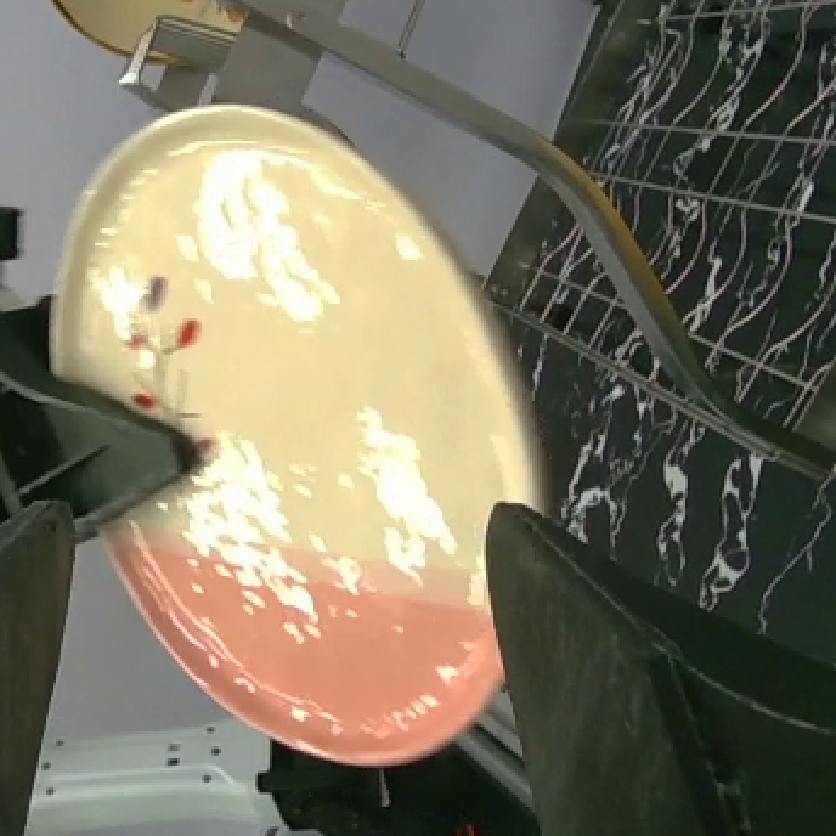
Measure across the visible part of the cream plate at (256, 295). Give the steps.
Real size ≈ 18.9 cm
Edge pixels: (211, 108), (400, 762)
Apparent size = √((400 - 211)² + (762 - 108)²) = 681 px
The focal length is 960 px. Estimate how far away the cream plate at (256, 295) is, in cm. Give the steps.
Depth = focal length × real size / apparent size = 960 × 18.9 / 681 = 26.6 cm
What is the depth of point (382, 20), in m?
0.946
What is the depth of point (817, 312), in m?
0.534
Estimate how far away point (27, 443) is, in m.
0.368
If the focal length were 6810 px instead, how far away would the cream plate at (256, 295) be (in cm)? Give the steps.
Depth = focal length × real size / apparent size = 6810 × 18.9 / 681 = 189.0 cm
